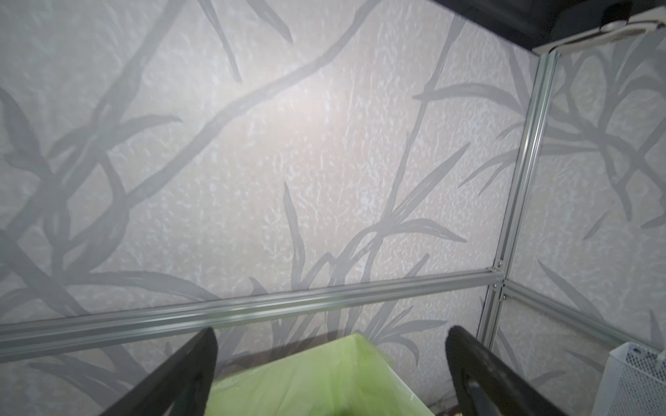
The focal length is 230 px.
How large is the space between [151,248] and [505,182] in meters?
0.818

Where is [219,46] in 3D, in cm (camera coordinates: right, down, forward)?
(-16.1, -21.6, 33.4)

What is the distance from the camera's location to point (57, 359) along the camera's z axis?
13.08 inches

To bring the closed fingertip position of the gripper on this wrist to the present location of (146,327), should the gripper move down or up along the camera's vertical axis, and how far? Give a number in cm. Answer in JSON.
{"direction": "down", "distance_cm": 11.6}

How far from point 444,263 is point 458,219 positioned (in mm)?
115

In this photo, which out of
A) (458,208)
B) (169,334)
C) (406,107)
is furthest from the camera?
(458,208)

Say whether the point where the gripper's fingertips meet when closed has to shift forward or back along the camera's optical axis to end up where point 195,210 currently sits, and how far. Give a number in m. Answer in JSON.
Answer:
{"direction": "forward", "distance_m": 0.272}

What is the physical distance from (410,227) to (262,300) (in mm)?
353

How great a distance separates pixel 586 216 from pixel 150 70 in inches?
34.74

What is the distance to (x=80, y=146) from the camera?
11.78 inches

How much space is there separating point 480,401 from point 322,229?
0.389 meters

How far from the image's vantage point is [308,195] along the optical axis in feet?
1.428

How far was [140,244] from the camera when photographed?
34.6 centimetres

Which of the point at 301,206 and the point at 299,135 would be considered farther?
the point at 301,206

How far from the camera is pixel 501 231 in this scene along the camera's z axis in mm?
676

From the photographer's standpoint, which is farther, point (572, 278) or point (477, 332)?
point (477, 332)

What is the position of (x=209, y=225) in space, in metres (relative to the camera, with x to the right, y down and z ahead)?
(-0.198, 0.028, 0.379)

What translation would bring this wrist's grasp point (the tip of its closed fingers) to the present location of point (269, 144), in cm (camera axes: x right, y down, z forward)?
(-10.3, -14.9, 29.5)

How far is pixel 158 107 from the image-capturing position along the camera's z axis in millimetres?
323

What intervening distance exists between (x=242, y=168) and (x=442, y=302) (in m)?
0.607

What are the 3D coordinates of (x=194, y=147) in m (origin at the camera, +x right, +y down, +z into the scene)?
(-0.206, -0.083, 0.349)

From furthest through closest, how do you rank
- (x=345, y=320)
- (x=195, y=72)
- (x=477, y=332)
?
1. (x=477, y=332)
2. (x=345, y=320)
3. (x=195, y=72)

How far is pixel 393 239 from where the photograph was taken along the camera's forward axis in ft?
1.759

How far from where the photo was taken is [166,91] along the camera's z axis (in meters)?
0.322

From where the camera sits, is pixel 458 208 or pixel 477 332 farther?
pixel 477 332

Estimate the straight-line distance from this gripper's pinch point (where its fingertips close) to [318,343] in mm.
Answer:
475

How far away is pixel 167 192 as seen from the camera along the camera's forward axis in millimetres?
347
